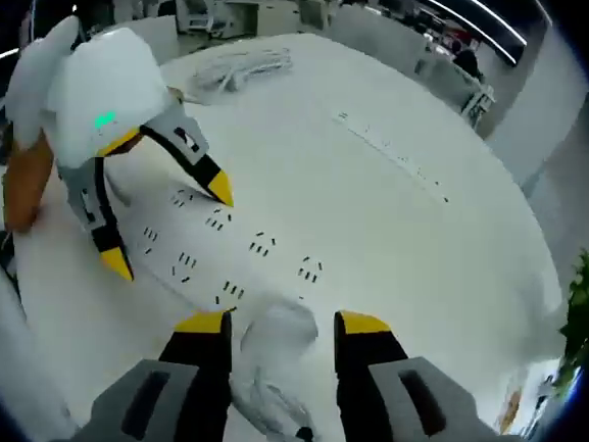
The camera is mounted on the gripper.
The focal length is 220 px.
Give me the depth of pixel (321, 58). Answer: 0.503 m
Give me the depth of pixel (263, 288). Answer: 0.187 m
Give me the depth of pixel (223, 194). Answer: 0.195 m
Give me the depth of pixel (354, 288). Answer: 0.204 m
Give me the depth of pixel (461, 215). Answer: 0.296 m
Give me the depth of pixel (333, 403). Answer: 0.145 m
